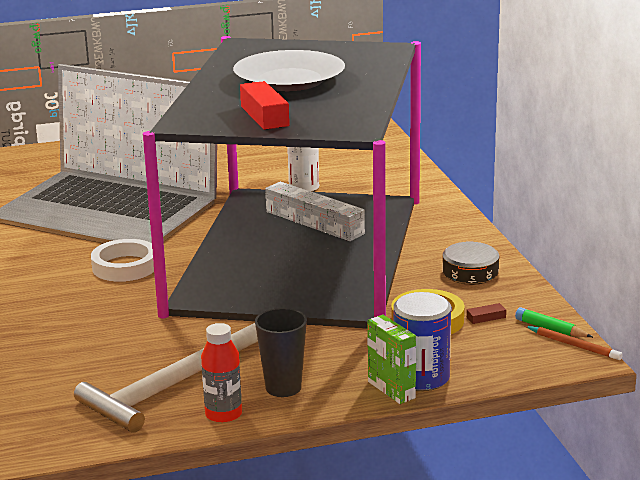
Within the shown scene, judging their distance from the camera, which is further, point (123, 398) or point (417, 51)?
point (417, 51)

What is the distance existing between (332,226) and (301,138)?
14.63 inches

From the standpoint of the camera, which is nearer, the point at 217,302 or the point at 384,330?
the point at 384,330

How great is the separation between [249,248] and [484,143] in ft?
7.484

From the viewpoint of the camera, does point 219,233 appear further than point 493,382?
Yes

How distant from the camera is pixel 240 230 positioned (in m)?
2.190

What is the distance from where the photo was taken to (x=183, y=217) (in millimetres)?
2241

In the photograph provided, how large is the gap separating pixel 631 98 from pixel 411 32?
10.556 feet

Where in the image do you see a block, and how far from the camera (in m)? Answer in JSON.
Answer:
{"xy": [486, 313], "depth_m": 1.913}

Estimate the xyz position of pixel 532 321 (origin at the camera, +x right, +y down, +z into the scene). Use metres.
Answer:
(0.297, 0.114, 1.897)

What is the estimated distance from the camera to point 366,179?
240.2 centimetres

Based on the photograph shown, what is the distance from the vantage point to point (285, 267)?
206.4 cm

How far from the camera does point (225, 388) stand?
167.7 cm

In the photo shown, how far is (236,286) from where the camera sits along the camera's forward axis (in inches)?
79.13

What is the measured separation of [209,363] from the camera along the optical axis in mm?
1664

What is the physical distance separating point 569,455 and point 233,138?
48.47 inches

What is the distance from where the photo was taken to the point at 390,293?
78.86 inches

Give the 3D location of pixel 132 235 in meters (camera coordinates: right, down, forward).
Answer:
(-0.302, -0.007, 2.181)
